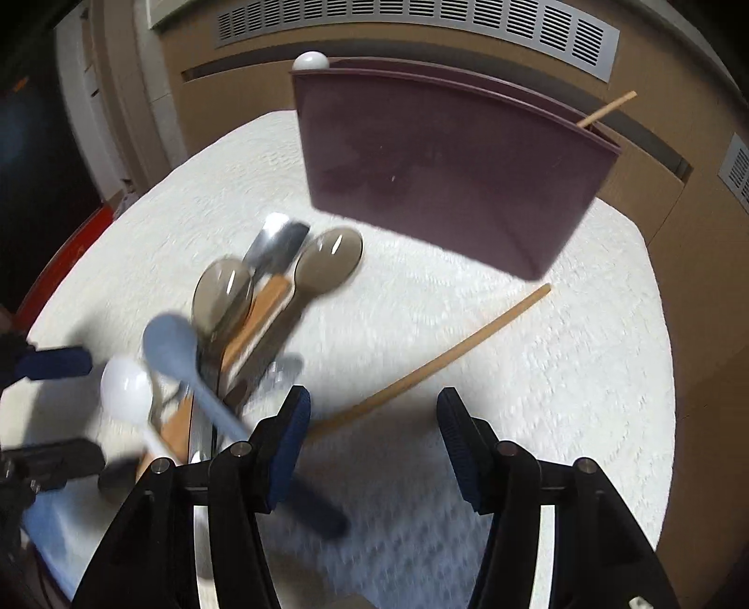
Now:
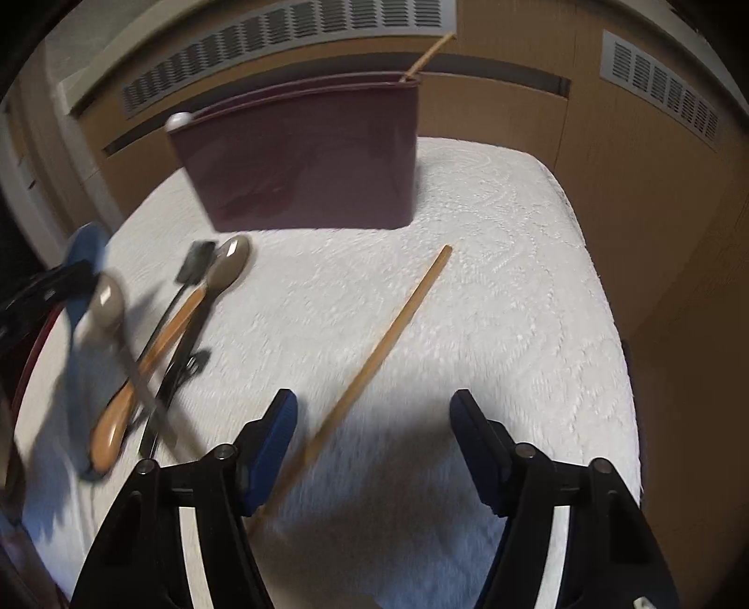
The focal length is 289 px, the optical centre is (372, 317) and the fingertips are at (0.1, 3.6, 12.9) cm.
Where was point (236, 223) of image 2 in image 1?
[341, 205]
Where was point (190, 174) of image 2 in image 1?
[301, 128]
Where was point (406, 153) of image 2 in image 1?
[579, 214]
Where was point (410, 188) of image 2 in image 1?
[561, 247]
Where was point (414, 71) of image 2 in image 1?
[594, 119]
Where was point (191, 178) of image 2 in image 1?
[300, 134]
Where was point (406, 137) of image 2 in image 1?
[587, 200]
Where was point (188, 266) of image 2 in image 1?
[269, 246]
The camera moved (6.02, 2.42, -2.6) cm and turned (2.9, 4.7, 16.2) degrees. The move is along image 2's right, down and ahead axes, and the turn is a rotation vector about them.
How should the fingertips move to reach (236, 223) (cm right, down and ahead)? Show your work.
Match in image 1: (341, 205)
Lens distortion: too large to triangulate
Depth by eye ≈ 21.1 cm
Right of the camera ≈ -11.2 cm
Down from the camera ≈ -7.8 cm
From the fingertips = (right, down, depth) - fingertips = (-11.2, -7.8, 21.1) - (0.1, 3.6, 12.9) = (-11.3, -11.4, 8.2) cm
Is that point where the fingertips would close? no
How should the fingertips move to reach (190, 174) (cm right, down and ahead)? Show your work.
Match in image 1: (301, 128)
Lens distortion: too large to triangulate
Depth by eye ≈ 17.1 cm
Right of the camera ≈ -14.1 cm
Down from the camera ≈ -11.1 cm
From the fingertips = (right, down, depth) - fingertips = (-14.1, -11.1, 17.1) - (0.1, 3.6, 12.9) = (-14.2, -14.7, 4.2) cm
Is that point where the fingertips would close? no
